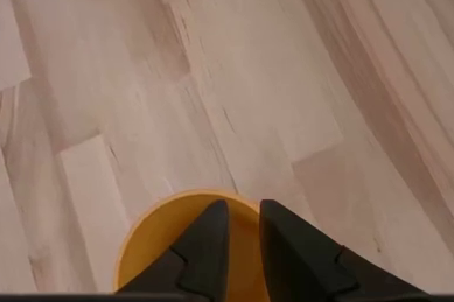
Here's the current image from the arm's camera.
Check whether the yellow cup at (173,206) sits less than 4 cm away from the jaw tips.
no
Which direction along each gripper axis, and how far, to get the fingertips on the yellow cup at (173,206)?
left by 3.1 cm, down by 3.8 cm, forward by 7.3 cm
